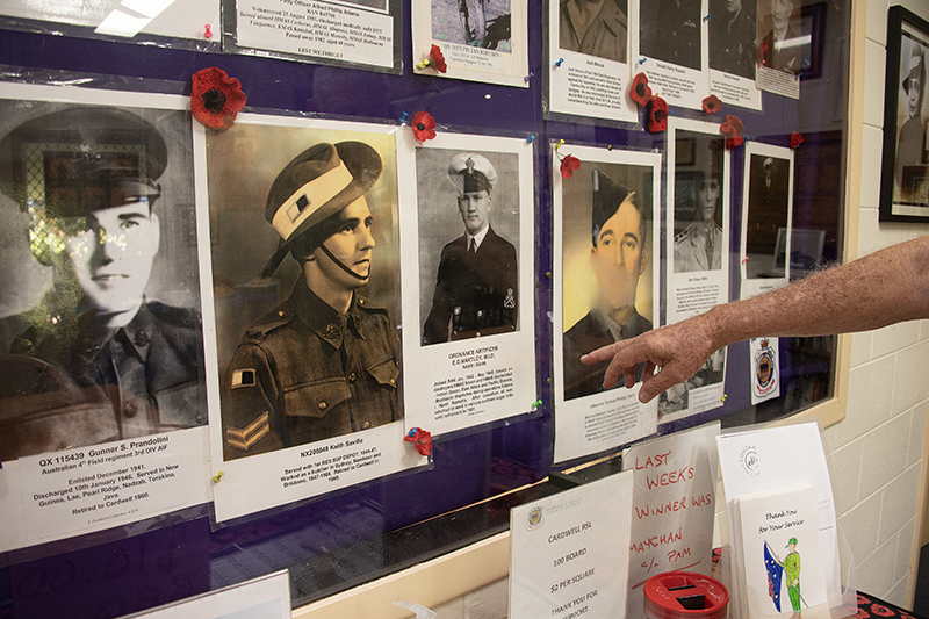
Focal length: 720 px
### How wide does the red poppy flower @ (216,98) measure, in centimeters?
Roughly 4.6 cm.

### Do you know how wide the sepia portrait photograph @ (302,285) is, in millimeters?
It's about 149 mm across.

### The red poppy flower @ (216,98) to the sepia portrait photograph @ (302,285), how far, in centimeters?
15.5 cm or so.

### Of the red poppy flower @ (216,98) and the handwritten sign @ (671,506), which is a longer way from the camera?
The handwritten sign lies farther out.

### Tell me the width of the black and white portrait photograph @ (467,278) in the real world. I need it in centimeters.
About 12.2 cm, judging by the image.

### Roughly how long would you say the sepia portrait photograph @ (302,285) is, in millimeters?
Approximately 257 mm.

